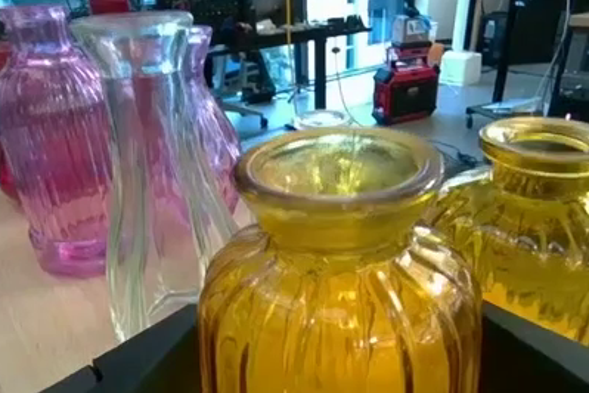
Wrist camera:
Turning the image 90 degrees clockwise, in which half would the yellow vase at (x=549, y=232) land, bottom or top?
Bottom
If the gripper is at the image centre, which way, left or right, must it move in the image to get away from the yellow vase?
Left
